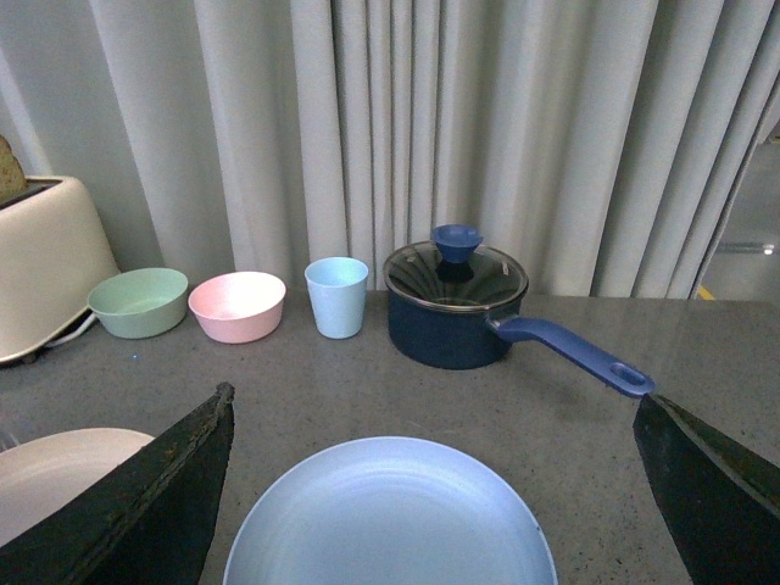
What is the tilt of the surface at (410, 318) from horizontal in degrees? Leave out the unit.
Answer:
84
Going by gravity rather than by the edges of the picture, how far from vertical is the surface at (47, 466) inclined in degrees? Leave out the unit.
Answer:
64
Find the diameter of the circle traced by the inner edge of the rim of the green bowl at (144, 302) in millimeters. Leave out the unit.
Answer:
105
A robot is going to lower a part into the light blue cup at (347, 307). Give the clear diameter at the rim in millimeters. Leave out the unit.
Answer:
71
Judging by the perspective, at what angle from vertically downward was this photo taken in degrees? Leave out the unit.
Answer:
62
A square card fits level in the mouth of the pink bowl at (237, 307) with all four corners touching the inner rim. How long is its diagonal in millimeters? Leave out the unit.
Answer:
111
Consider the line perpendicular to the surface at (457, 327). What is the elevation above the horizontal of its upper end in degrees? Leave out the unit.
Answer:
8
